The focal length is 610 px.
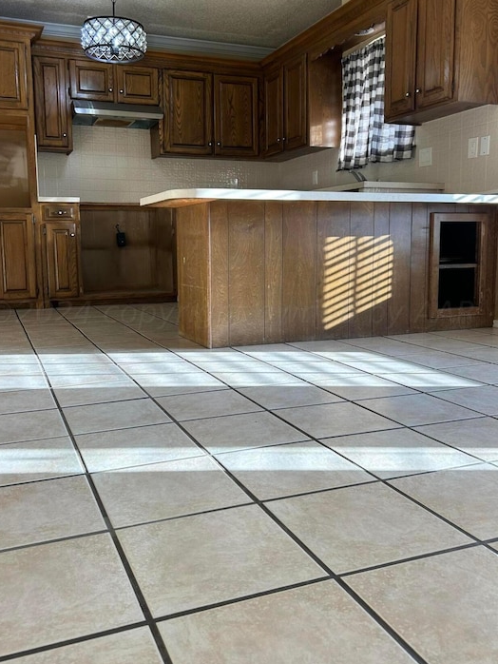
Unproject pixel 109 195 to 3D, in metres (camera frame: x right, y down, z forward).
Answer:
(-1.40, -1.37, 6.05)

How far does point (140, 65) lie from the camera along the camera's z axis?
18.6 feet

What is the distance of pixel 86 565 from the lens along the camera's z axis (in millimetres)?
1057

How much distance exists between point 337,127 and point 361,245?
7.93 ft

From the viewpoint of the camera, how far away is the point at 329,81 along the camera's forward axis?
5.34 meters

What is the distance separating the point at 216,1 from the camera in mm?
5079

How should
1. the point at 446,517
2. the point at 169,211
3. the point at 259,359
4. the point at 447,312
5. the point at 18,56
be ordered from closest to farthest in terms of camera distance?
the point at 446,517, the point at 259,359, the point at 447,312, the point at 18,56, the point at 169,211

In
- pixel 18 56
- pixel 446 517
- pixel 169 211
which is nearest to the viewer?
pixel 446 517

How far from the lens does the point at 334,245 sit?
338cm

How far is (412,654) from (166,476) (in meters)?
0.75

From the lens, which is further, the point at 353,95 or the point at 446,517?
the point at 353,95

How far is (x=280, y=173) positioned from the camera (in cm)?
671

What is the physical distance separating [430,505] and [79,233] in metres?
4.59

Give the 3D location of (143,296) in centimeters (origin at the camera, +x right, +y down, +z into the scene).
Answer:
(-99, -33, 564)

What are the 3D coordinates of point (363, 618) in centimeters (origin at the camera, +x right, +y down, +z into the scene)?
(17, 42, 91)

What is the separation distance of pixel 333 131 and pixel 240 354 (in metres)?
3.16

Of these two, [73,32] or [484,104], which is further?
[73,32]

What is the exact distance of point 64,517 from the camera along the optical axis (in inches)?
49.1

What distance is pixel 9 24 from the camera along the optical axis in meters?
4.84

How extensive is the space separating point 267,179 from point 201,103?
1172 mm

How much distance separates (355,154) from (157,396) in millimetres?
3683

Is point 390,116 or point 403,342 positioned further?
point 390,116

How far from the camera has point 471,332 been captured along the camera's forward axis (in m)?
3.70
